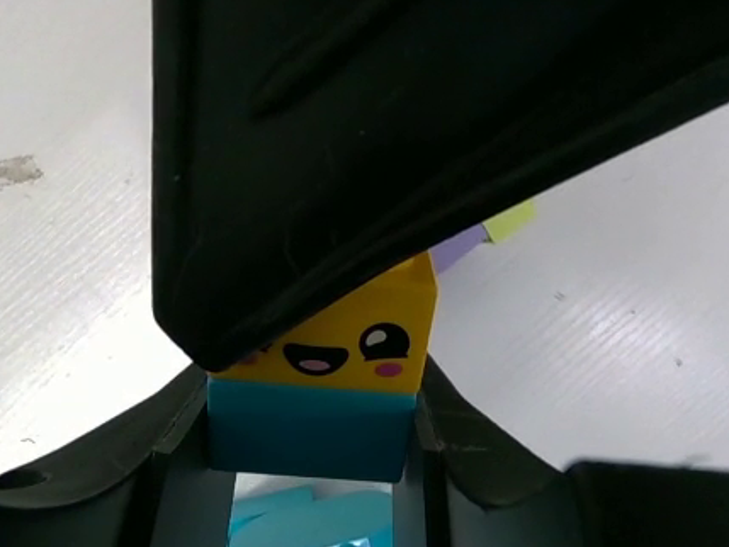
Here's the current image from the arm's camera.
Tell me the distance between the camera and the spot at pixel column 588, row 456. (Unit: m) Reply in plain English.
Maybe 0.29 metres.
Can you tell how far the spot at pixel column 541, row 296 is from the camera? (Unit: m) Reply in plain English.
I'd say 0.28 metres.
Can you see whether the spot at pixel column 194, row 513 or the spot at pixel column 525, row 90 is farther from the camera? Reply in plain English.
It's the spot at pixel column 194, row 513.
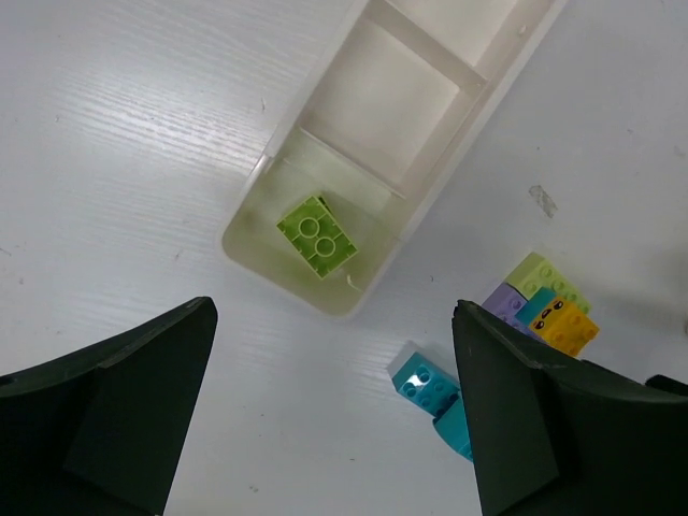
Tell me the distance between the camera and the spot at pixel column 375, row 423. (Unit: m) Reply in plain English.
Maybe 0.36 metres.
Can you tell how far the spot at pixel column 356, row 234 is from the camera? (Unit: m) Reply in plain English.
I'd say 0.31 metres.
